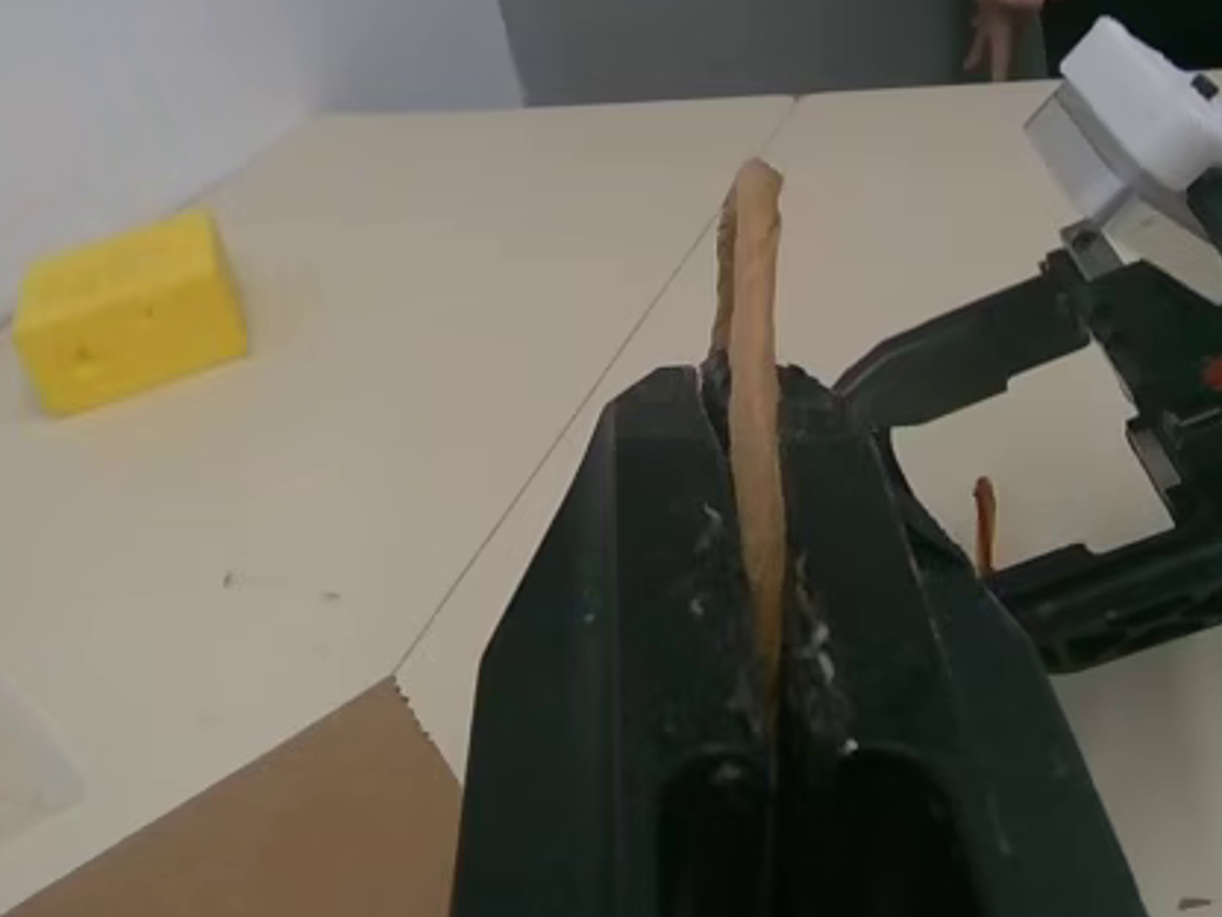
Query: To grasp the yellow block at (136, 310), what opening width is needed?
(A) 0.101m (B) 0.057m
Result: (A)
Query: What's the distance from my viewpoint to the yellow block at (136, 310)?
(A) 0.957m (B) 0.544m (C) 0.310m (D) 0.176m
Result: (B)
